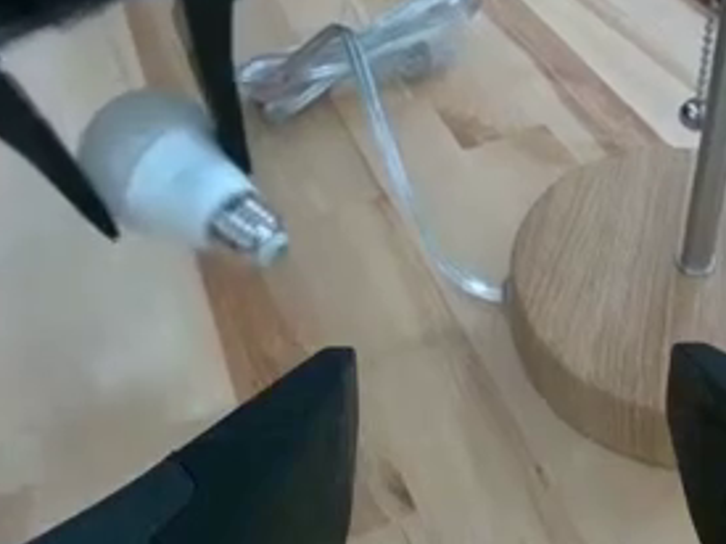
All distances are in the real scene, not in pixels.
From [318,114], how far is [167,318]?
5.63 inches

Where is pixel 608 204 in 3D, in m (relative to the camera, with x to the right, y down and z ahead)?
(0.097, -0.027, 0.335)

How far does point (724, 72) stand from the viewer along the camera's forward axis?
24.4 centimetres

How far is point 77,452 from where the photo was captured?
0.327 m

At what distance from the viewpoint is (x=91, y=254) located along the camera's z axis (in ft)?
1.317

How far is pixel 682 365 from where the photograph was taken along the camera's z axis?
10.4 cm

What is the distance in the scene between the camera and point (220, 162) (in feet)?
1.123

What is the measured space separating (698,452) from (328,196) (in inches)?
12.55

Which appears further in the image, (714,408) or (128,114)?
(128,114)

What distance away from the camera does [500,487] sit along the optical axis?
0.954ft

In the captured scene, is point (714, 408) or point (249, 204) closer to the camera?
point (714, 408)

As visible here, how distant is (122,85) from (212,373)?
21.8cm

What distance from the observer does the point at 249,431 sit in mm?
83

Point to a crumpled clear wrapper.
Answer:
[370, 43]

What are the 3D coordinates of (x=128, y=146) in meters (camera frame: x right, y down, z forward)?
(-0.088, -0.048, 0.340)

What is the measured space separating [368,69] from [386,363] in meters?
0.177

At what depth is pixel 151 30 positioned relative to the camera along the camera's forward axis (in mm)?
532

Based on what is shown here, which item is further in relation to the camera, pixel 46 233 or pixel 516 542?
pixel 46 233
